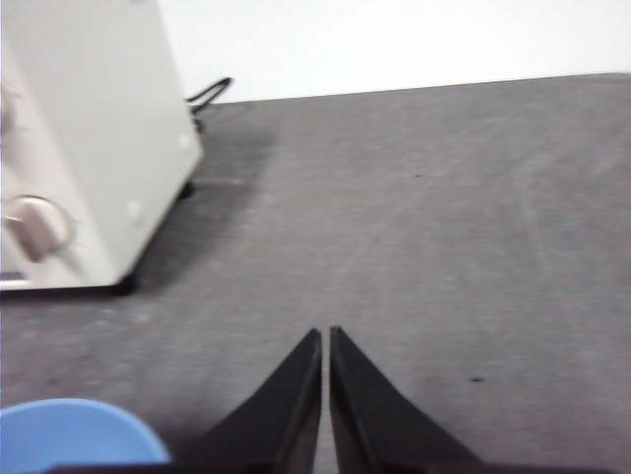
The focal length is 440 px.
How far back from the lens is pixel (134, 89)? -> It's about 32.6 centimeters away.
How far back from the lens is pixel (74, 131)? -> It's about 25.5 centimeters away.
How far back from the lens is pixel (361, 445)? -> It's about 7.7 centimeters away.
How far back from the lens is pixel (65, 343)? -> It's about 29.1 centimeters away.
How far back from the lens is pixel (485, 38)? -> It's about 61.8 centimeters away.
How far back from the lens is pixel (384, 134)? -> It's about 53.6 centimeters away.
